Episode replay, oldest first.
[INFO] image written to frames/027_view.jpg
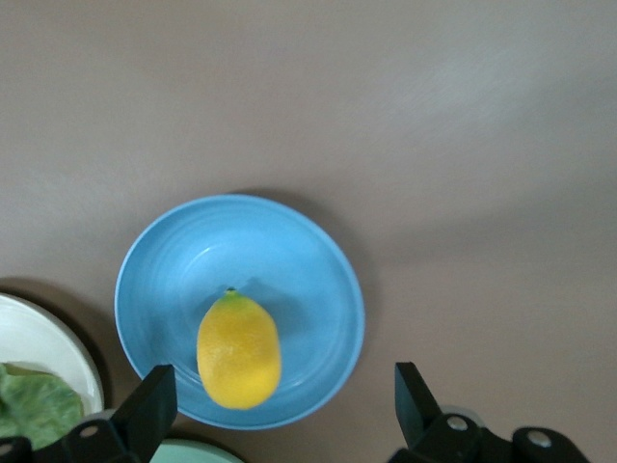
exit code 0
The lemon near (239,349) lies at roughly 10.1 inches from the camera.
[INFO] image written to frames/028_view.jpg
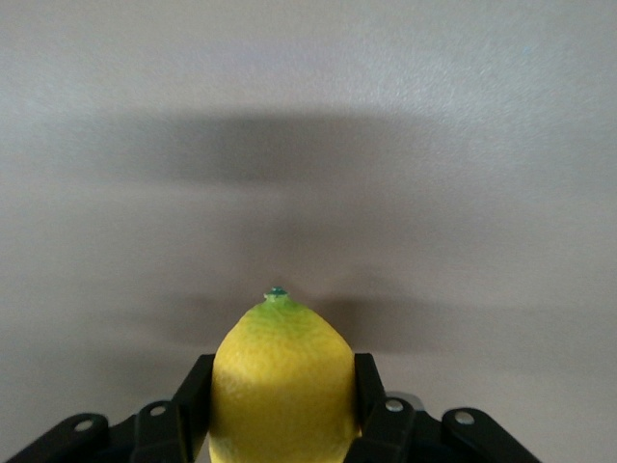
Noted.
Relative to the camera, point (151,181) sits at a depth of 7.0 inches.
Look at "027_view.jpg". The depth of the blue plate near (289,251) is 11.5 inches.
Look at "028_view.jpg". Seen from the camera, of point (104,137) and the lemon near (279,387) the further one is point (104,137).
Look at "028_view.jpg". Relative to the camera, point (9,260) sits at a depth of 7.9 inches.
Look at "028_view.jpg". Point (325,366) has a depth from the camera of 5.1 inches.
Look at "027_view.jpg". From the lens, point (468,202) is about 11.2 inches away.
